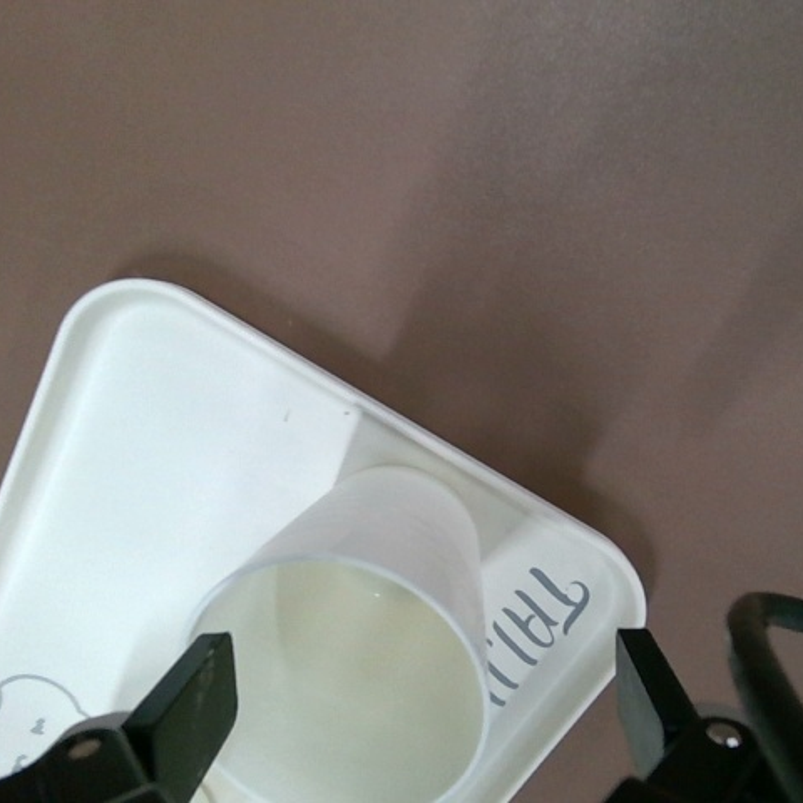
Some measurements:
Query: How far is it, along the gripper's heading, from the fingertips to the tray at (179, 435) (inches)? Leave out the unit.
Result: 2.8
Query: How far is it, along the gripper's heading, from the fingertips to the cup at (353, 731) (inches)? Leave out the unit.
Result: 0.8
Query: Is the gripper pointing at the cup at (353, 731) tightly enough, meaning within 0.7 in? True or false?
Result: false
Query: What's the planar correction from the current tool axis to the tray at (179, 435) (inches)? Leave out the unit. Use signs: + is right and down.
Result: [-3.5, -1.6]
